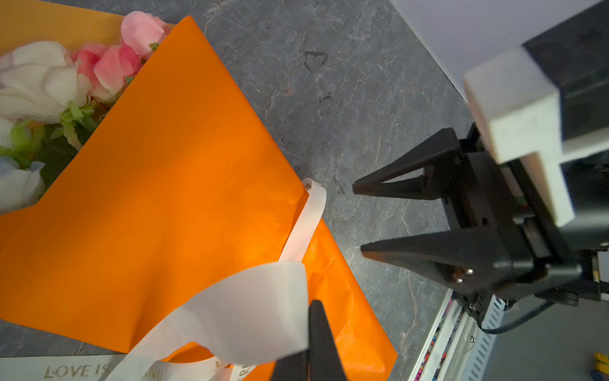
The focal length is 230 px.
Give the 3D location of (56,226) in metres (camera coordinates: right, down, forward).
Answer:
(-0.212, 0.028, 0.197)

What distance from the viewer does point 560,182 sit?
0.336 feet

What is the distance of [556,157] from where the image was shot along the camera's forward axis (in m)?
0.091

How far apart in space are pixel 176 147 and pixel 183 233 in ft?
0.287

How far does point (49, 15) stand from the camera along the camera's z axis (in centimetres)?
25.5

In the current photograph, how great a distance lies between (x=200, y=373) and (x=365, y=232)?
25.7cm

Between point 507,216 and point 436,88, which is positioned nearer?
point 507,216

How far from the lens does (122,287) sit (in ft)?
0.708

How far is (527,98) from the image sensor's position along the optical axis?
0.078 metres

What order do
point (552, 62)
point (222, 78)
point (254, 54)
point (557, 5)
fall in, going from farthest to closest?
1. point (557, 5)
2. point (254, 54)
3. point (222, 78)
4. point (552, 62)

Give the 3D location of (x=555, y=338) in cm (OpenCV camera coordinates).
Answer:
(49.9, 27.4, 47.0)

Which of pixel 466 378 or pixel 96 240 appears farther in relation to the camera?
pixel 466 378

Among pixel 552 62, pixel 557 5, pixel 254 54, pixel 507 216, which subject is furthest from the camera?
pixel 557 5

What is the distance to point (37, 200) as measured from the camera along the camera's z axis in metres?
0.201

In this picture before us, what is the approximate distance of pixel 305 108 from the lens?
1.160ft

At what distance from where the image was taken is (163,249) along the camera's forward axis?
9.11 inches

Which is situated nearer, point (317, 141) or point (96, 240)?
point (96, 240)

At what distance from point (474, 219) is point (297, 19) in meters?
0.373

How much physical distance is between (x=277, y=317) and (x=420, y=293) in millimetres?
382

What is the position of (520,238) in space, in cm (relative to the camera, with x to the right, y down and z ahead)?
(11.3, 2.3, 12.2)

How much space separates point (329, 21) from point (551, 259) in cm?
42.1

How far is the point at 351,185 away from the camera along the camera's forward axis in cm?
36.2

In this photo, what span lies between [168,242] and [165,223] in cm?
1.8
